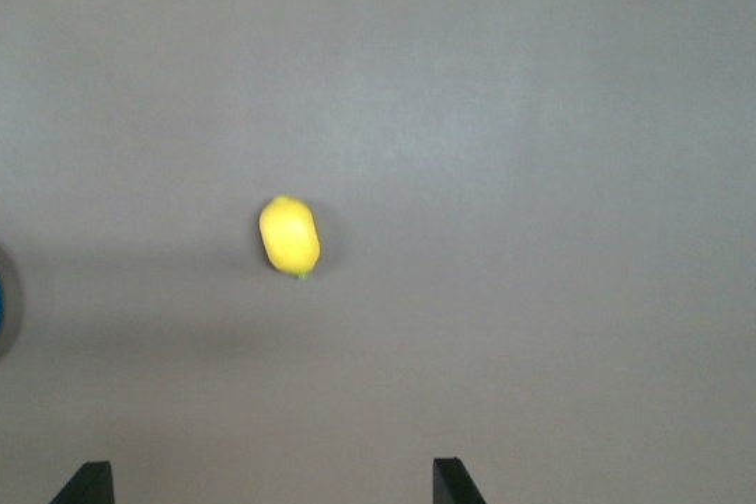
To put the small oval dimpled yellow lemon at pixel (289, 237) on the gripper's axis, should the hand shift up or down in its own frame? up
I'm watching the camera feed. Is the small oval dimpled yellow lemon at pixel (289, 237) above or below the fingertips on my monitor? above
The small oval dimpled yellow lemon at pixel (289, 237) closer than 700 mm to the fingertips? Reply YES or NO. YES
